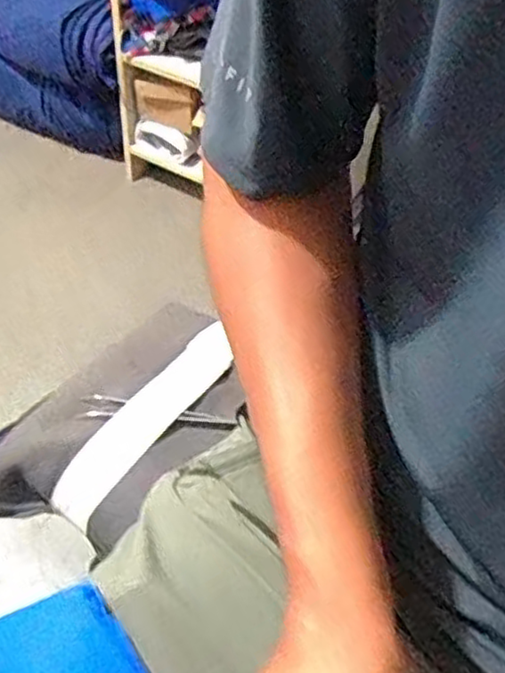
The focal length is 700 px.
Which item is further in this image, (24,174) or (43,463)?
(24,174)

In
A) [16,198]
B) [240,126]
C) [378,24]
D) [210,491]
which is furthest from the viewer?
[16,198]

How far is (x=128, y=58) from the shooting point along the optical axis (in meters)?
1.360

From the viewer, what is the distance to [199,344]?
0.652m

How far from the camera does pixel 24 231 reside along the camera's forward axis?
1.545 m

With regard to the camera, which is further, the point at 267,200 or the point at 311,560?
the point at 267,200

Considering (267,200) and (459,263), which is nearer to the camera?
(459,263)

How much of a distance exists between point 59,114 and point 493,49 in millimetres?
1451

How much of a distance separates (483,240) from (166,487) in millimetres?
265

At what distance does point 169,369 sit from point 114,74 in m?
1.020

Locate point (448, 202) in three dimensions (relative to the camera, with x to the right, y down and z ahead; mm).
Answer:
(79, -55, 286)

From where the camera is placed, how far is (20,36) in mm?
1509

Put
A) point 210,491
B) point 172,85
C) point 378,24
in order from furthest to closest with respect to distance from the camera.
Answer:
1. point 172,85
2. point 210,491
3. point 378,24

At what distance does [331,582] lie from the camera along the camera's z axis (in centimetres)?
28.6

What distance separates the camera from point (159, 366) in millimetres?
630

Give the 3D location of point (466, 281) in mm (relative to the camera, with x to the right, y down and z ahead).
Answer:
(86, -23, 289)

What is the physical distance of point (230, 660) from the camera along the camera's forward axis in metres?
0.380

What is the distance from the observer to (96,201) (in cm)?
157.3

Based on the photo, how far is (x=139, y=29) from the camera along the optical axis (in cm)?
135.0

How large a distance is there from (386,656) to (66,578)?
36.78 inches

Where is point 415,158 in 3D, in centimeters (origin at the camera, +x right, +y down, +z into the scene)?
(6.7, -7.4, 29.1)

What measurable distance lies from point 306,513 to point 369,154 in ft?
0.520

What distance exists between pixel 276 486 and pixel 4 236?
1378 mm
